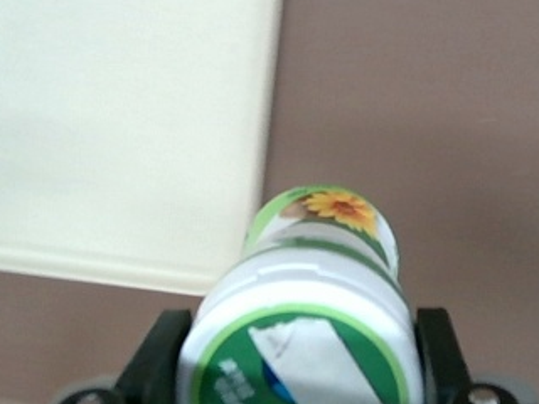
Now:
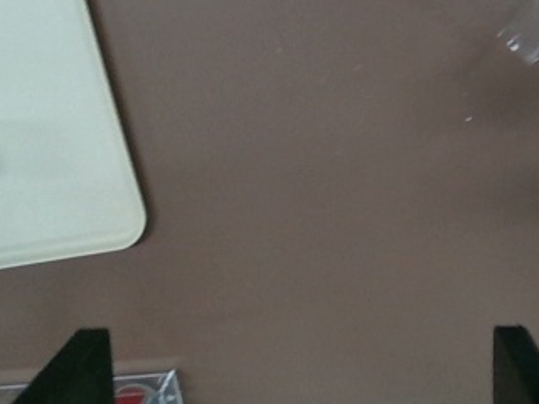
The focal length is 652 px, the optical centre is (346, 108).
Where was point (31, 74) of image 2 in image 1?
[165, 47]
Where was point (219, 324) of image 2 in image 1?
out of view
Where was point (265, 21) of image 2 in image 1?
[484, 81]
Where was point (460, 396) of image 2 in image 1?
out of view
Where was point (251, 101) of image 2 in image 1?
[429, 168]
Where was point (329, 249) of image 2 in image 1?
hidden
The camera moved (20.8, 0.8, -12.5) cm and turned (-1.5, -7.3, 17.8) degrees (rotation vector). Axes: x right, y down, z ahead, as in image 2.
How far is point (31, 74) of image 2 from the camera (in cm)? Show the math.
Same point in image 1: (165, 47)
Lens distortion: small
Without the rotation = (165, 47) rotated by (1.5, 7.3, -17.8) degrees = (238, 76)
Parallax in x = 238 - 31 = 207 px
Pixels from centre = 238 - 346 = -108 px
Depth = (focal length * move right - pixels from centre * move ahead) / parallax = (652 * 20.8 - (-108) * (-12.5)) / 207 = (13561.6 - 1350) / 207 = 12211.6 / 207 = 59.0 cm
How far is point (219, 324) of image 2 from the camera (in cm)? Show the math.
Same point in image 1: out of view, so can't triangulate
Depth by eye: about 62.8 cm
